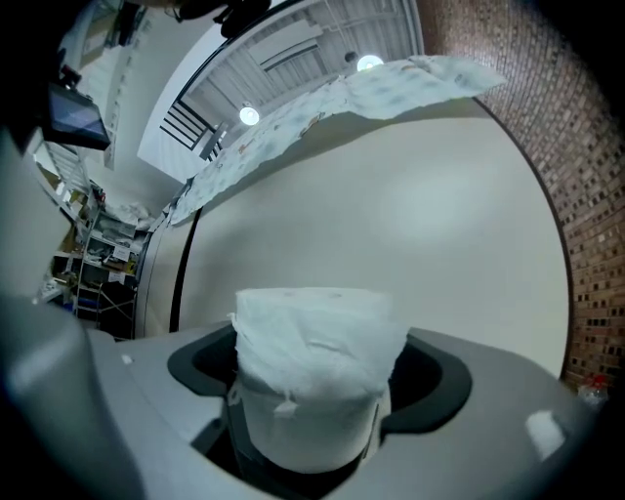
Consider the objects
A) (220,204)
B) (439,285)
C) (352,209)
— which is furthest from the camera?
(220,204)

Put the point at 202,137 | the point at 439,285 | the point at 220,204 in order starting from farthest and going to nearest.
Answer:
the point at 202,137 → the point at 220,204 → the point at 439,285

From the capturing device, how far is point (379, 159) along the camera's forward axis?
0.173 m

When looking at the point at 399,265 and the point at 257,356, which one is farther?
the point at 399,265

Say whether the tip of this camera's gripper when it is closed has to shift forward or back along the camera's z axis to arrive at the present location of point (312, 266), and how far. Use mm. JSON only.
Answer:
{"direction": "forward", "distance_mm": 74}

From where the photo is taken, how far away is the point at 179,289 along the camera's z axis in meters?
0.423

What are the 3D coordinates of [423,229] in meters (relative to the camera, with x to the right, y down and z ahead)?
(0.109, -0.019, 0.127)

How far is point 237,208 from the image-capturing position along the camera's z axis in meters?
0.326

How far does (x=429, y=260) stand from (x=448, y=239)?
0.094 feet

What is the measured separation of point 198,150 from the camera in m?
1.970

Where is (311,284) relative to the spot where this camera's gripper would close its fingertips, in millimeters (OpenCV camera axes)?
(4, -10, 67)

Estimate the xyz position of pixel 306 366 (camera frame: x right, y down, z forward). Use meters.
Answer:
(-0.003, 0.050, 0.053)

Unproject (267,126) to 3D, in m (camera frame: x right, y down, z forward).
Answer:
(-0.166, -0.437, 0.423)

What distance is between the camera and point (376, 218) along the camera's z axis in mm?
156

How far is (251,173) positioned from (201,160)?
8.989 ft

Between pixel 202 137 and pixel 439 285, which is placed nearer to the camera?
pixel 439 285

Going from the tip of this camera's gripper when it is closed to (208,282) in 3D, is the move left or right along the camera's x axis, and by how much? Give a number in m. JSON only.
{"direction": "left", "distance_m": 0.248}

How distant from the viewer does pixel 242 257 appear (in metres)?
0.261

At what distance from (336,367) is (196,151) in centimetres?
332.0

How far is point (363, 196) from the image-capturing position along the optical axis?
6.71 inches

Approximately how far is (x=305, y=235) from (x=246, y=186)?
25.4 cm

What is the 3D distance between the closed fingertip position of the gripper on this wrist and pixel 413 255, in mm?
115

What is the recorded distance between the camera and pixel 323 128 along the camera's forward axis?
22.5cm

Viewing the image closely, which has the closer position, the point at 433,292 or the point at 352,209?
the point at 433,292

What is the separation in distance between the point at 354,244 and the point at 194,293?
438 mm

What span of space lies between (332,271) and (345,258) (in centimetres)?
2.1

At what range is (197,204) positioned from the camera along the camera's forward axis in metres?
0.482
